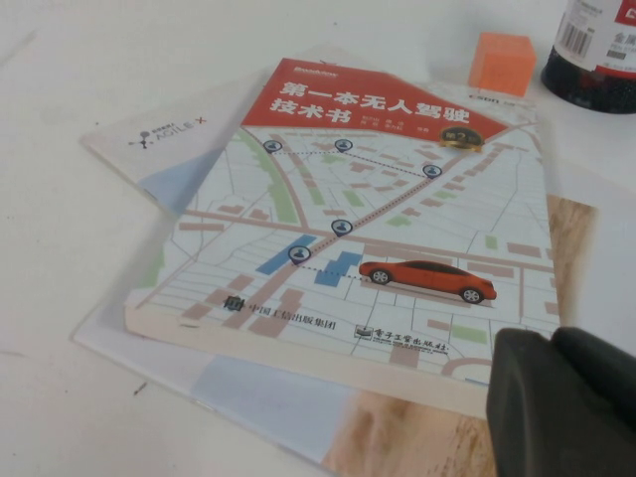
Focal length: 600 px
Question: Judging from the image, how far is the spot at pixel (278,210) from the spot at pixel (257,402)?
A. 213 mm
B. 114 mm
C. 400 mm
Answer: B. 114 mm

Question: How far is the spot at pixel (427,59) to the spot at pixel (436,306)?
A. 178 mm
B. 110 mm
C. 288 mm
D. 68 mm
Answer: C. 288 mm

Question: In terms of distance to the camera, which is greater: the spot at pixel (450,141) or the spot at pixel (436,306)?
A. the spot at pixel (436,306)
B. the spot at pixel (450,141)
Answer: B. the spot at pixel (450,141)

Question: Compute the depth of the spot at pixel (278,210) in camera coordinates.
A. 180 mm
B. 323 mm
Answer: B. 323 mm

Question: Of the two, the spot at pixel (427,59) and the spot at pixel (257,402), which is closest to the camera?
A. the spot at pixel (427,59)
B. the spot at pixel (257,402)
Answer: B. the spot at pixel (257,402)

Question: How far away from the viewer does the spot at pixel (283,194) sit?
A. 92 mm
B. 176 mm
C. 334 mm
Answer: C. 334 mm

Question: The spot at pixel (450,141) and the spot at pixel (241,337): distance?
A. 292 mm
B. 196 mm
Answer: B. 196 mm

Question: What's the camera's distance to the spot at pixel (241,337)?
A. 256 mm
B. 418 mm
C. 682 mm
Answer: A. 256 mm

